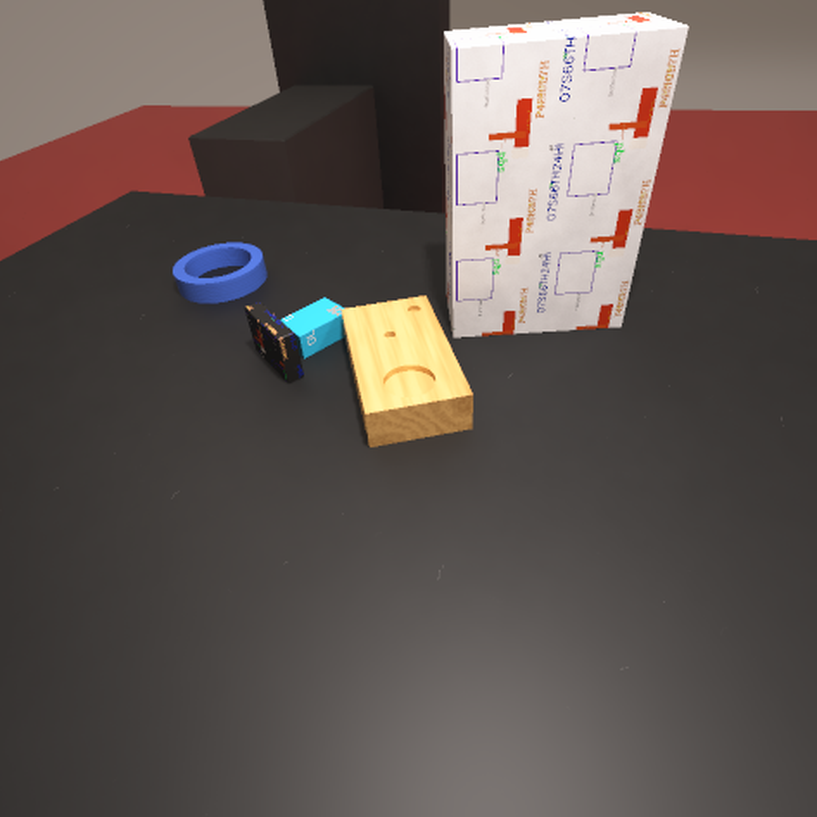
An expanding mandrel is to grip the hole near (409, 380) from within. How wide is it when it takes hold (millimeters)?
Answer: 40
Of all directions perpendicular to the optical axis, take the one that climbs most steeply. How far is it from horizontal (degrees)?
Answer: 49
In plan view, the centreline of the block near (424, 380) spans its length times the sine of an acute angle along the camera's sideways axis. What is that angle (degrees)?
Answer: 9
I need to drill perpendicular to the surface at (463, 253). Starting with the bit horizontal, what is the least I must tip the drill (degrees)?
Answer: 0
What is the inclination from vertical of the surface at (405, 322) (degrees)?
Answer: 88
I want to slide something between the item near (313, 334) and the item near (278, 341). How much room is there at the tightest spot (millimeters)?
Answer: 8
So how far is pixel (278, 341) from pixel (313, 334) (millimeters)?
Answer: 56
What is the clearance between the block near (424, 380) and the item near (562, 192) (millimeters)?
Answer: 18
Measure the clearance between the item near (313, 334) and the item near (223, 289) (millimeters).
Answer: 113
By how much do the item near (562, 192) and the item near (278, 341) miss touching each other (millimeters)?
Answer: 143
